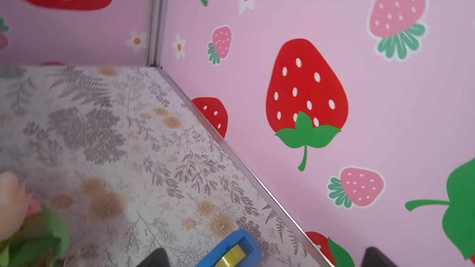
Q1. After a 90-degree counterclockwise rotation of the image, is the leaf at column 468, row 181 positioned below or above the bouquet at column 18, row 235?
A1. above

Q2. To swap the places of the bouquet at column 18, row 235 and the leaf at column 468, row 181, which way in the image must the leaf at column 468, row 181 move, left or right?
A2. left

